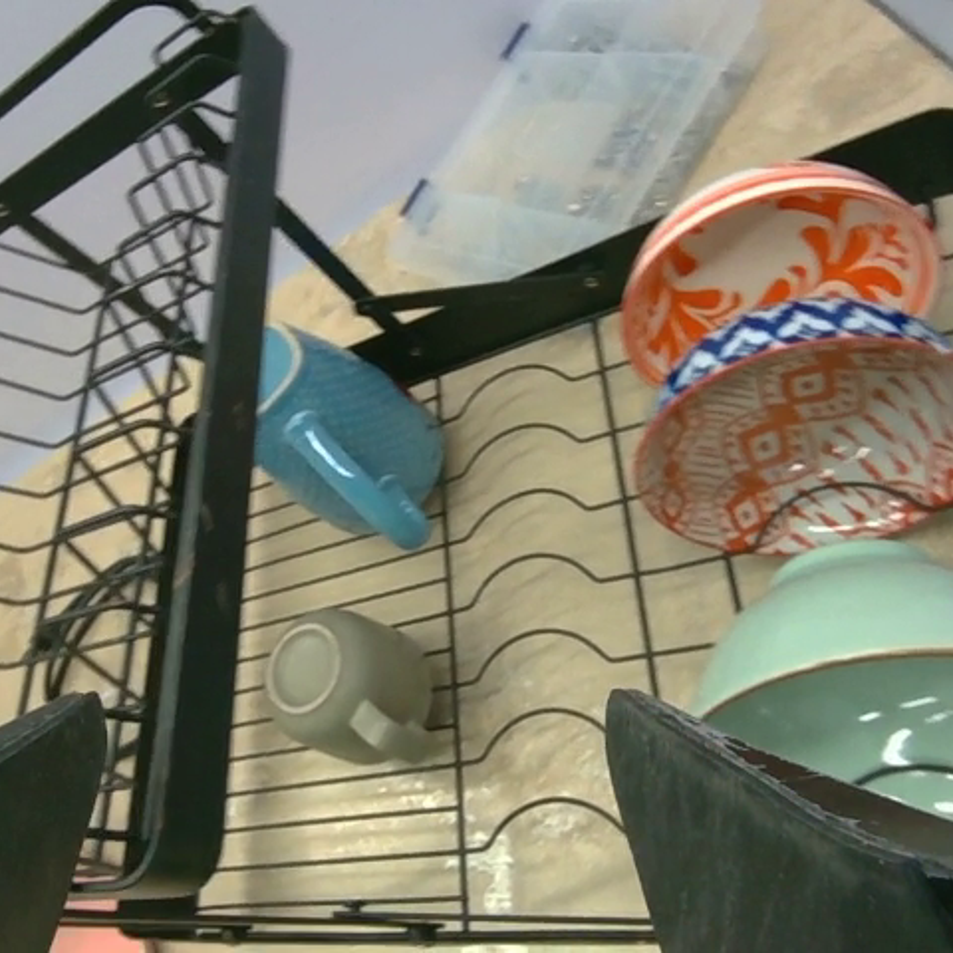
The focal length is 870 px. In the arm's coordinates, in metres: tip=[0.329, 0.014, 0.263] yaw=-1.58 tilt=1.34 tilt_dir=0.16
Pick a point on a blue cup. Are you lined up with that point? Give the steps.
Blue cup: at (348, 451)
Spot straight below the gripper: (718, 855)
Error right in the image ≈ -0.110 m
Error up in the image ≈ 0.176 m
Image right, in the arm's axes = (cos(yaw), sin(yaw)) = (cos(-1.58), sin(-1.58)) = (-0.009, -1.000)
Image up, in the arm's axes = (-sin(yaw), cos(yaw)) = (1.000, -0.009)
Move = error right · image right + error up · image up = -0.110 · (-0.009, -1.000) + 0.176 · (1.000, -0.009) = (0.177, 0.108) m
Goal = tip + move = (0.329, 0.014) + (0.177, 0.108) = (0.506, 0.122) m
Distance to move = √(0.177² + 0.108²) = 0.207 m
Lined up (within 0.02 m)? 0.207 ≥ 0.02, so no
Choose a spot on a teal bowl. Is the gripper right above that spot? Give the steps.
Teal bowl: at (938, 689)
Spot straight below the gripper: (718, 855)
Error right in the image ≈ 0.083 m
Error up in the image ≈ 0.040 m
Image right, in the arm's axes = (cos(yaw), sin(yaw)) = (cos(-1.58), sin(-1.58)) = (-0.009, -1.000)
Image up, in the arm's axes = (-sin(yaw), cos(yaw)) = (1.000, -0.009)
Move = error right · image right + error up · image up = 0.083 · (-0.009, -1.000) + 0.040 · (1.000, -0.009) = (0.039, -0.083) m
Goal = tip + move = (0.329, 0.014) + (0.039, -0.083) = (0.368, -0.069) m
Distance to move = √(0.039² + (-0.083)²) = 0.092 m
Lined up (within 0.02 m)? 0.092 ≥ 0.02, so no
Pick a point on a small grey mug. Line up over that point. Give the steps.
Small grey mug: at (348, 685)
Spot straight below the gripper: (718, 855)
Error right in the image ≈ -0.121 m
Error up in the image ≈ 0.071 m
Image right, in the arm's axes = (cos(yaw), sin(yaw)) = (cos(-1.58), sin(-1.58)) = (-0.009, -1.000)
Image up, in the arm's axes = (-sin(yaw), cos(yaw)) = (1.000, -0.009)
Move = error right · image right + error up · image up = -0.121 · (-0.009, -1.000) + 0.071 · (1.000, -0.009) = (0.072, 0.120) m
Goal = tip + move = (0.329, 0.014) + (0.072, 0.120) = (0.401, 0.134) m
Distance to move = √(0.072² + 0.120²) = 0.140 m
Lined up already (within 0.02 m)? 0.140 ≥ 0.02, so no
